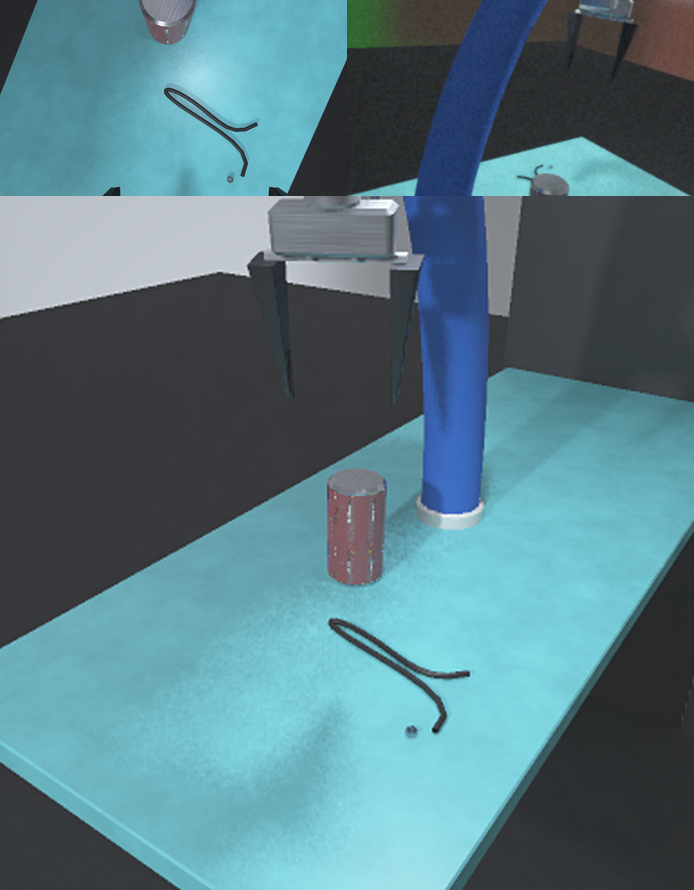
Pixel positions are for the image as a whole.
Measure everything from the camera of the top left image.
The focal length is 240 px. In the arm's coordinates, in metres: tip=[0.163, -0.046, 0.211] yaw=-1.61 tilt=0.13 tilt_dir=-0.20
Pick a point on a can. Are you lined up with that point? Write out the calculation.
Can: at (167, 19)
Spot straight below the gripper: (178, 123)
Error right in the picture ≈ -0.015 m
Error up in the picture ≈ 0.137 m
Picture right, in the arm's axes = (cos(yaw), sin(yaw)) = (cos(-1.61), sin(-1.61)) = (-0.039, -0.999)
Picture up, in the arm's axes = (-sin(yaw), cos(yaw)) = (0.999, -0.039)
Move = error right * picture right + error up * picture up = -0.015 * (-0.039, -0.999) + 0.137 * (0.999, -0.039) = (0.137, 0.010) m
Goal = tip + move = (0.163, -0.046) + (0.137, 0.010) = (0.300, -0.036) m
Distance to move = sqrt(0.137^2 + 0.010^2) = 0.137 m
Lined up (within 0.02 m)? 0.137 >= 0.02, so no
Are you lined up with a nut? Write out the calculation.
Nut: at (231, 180)
Spot straight below the gripper: (178, 123)
Error right in the picture ≈ 0.088 m
Error up in the picture ≈ -0.097 m
Picture right, in the arm's axes = (cos(yaw), sin(yaw)) = (cos(-1.61), sin(-1.61)) = (-0.039, -0.999)
Picture up, in the arm's axes = (-sin(yaw), cos(yaw)) = (0.999, -0.039)
Move = error right * picture right + error up * picture up = 0.088 * (-0.039, -0.999) + (-0.097) * (0.999, -0.039) = (-0.100, -0.084) m
Goal = tip + move = (0.163, -0.046) + (-0.100, -0.084) = (0.063, -0.130) m
Distance to move = sqrt((-0.100)^2 + (-0.084)^2) = 0.131 m
Lined up (within 0.02 m)? 0.131 >= 0.02, so no
